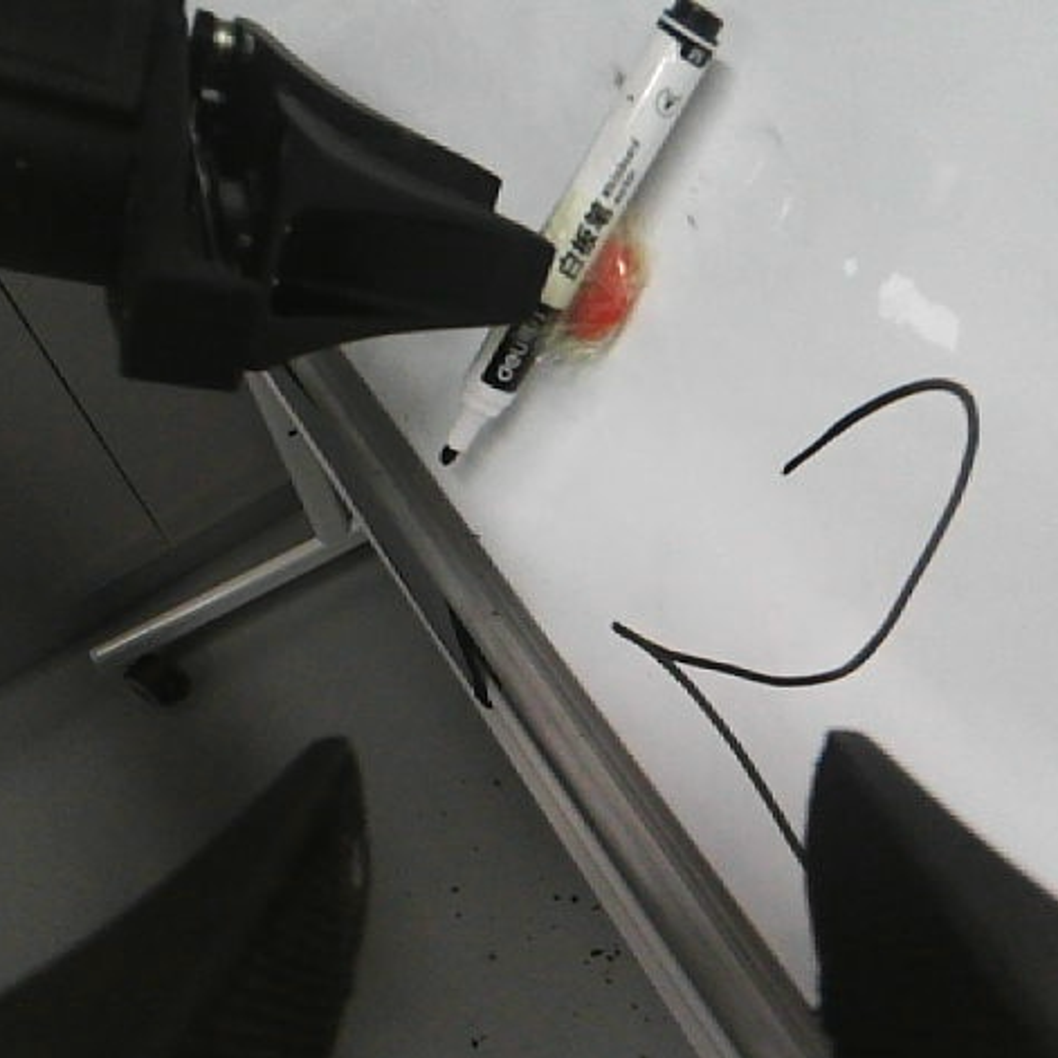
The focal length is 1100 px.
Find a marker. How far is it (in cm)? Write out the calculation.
Location: (672, 66)
Edge pixels: (549, 222), (598, 249)
Span in pixels = √((598 - 549)² + (249 - 222)²) = 56 px
Actual span ≈ 1.5 cm
Depth = focal length · actual span / span in pixels = 1100 · 1.5 / 56 = 29.5 cm
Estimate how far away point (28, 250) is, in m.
0.215
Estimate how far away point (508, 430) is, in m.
0.328
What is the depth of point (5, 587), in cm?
121.7
